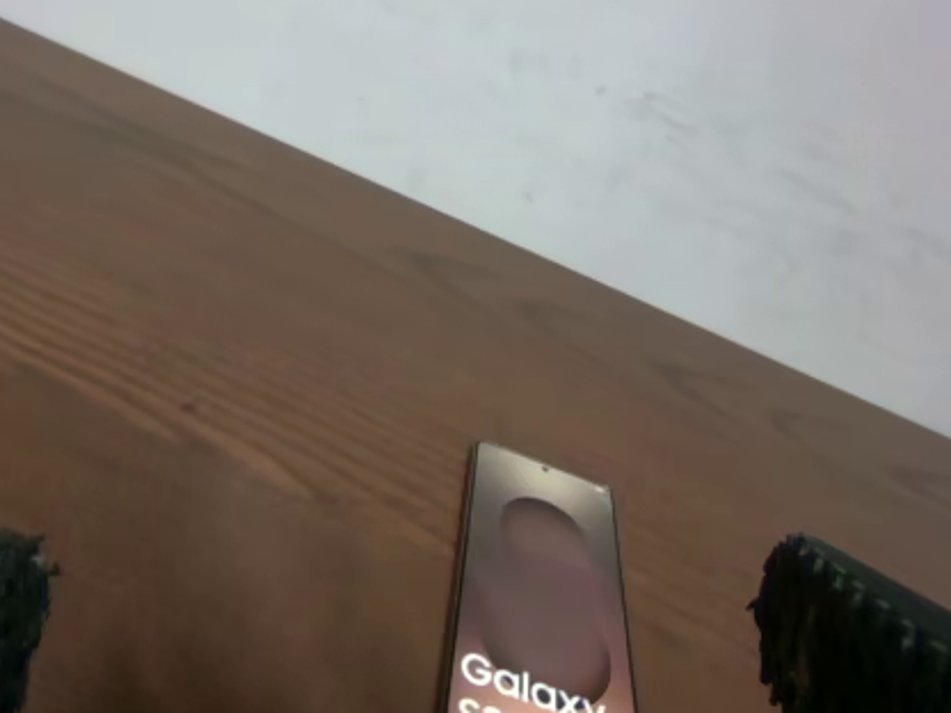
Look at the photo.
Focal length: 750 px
Along the approach axis only, how far from the fingertips to the phone near 536,670? Answer in a sentence. -> The gripper's remaining advance to be level with the phone near 536,670 is 12.4 cm.
Lateral shift needed to align the end effector with the phone near 536,670? Answer in a sentence. -> The lateral offset of the phone near 536,670 from the gripper fingertips is 4.8 cm right.
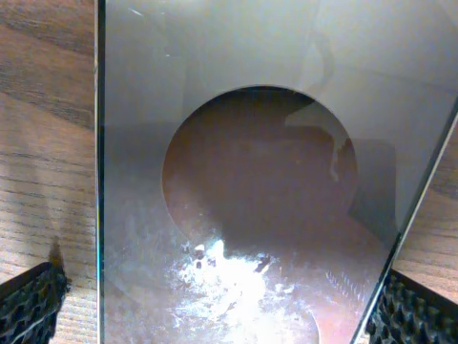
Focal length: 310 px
Lateral shift needed to align the end effector with the phone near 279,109? Answer in a sentence. -> The lateral offset of the phone from the gripper fingertips is 1.6 cm right.
